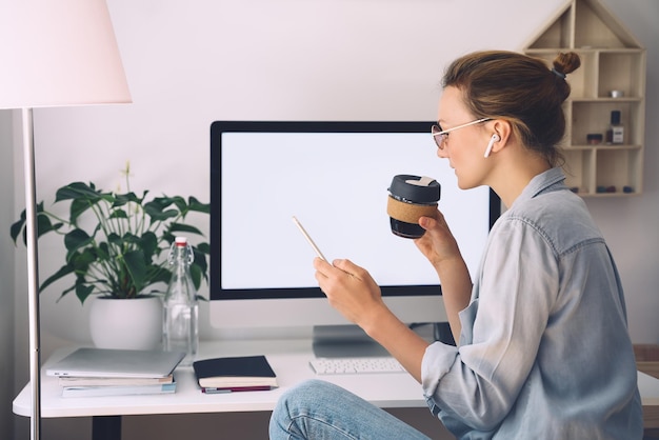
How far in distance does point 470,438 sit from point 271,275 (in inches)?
28.1

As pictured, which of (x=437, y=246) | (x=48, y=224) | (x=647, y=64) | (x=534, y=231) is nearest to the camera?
(x=534, y=231)

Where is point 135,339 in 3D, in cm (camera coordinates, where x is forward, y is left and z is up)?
(195, 44, -27)

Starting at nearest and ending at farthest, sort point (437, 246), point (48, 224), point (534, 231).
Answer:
point (534, 231)
point (437, 246)
point (48, 224)

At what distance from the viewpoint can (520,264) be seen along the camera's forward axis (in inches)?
47.4

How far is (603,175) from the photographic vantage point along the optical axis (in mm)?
2344

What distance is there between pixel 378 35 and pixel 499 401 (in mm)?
1297

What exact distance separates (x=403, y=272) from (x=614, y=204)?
2.47ft

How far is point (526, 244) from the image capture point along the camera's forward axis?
1221 mm

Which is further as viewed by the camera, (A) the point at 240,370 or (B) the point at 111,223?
(B) the point at 111,223

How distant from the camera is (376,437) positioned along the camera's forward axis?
1399mm

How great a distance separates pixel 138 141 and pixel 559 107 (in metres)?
1.18

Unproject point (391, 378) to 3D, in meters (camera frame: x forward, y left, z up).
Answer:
(1.81, -0.13, -0.33)

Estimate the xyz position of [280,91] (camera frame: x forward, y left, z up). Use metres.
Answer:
(2.25, 0.13, 0.34)

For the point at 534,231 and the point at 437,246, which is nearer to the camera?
the point at 534,231

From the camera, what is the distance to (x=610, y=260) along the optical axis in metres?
1.27

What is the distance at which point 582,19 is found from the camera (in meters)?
2.32

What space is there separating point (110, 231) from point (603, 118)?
134 cm

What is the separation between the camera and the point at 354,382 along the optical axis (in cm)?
177

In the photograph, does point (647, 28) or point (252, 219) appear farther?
point (647, 28)

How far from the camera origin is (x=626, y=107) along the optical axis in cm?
232

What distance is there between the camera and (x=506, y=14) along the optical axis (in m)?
2.33

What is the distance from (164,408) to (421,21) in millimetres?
1247
